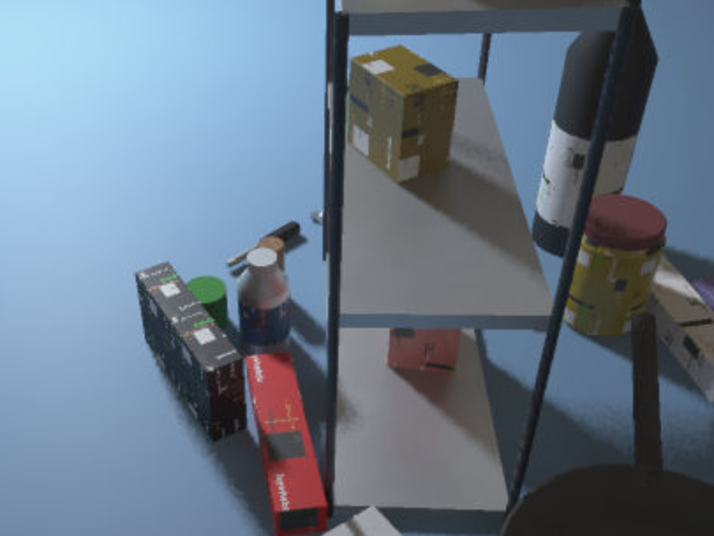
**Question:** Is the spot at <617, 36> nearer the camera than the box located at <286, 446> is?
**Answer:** Yes

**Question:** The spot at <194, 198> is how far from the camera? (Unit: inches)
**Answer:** 45.2 inches

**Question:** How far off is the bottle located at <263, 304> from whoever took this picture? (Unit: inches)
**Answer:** 34.4 inches

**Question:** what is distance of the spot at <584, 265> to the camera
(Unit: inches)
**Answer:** 36.3 inches

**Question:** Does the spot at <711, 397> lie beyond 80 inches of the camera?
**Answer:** No

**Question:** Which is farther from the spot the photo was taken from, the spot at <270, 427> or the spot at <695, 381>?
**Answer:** The spot at <695, 381>

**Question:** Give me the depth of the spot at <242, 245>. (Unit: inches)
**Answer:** 42.1 inches

